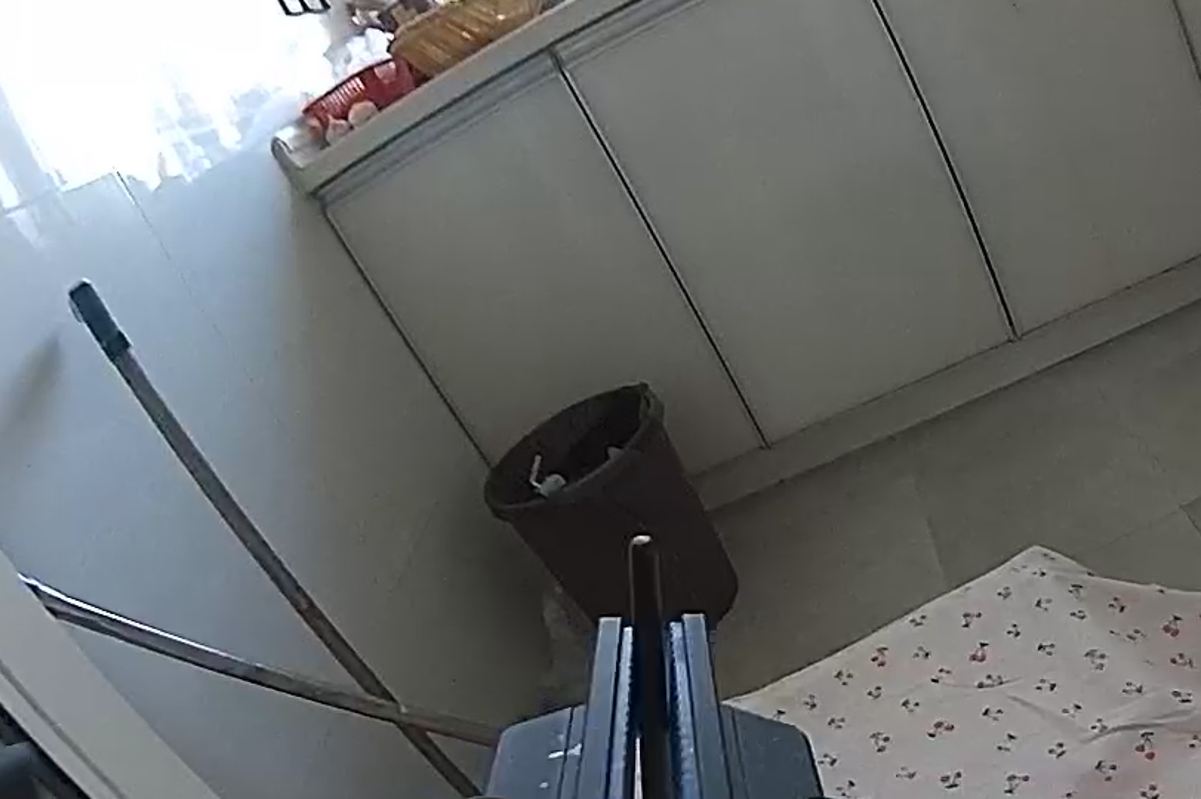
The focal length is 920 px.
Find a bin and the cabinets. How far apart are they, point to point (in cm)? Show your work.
Bin: pixel (619, 499), depth ≈ 108.2 cm
Cabinets: pixel (819, 159), depth ≈ 114.9 cm
Gap in the image plane ≈ 50.7 cm
Depth gap = 114.9 - 108.2 = 6.7 cm
Distance = √(gap in the image plane² + depth gap²) = √(50.7² + 6.7²) = 51.1 cm
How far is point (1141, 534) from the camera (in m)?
0.931
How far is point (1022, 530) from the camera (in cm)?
105.4
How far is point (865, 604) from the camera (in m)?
1.092
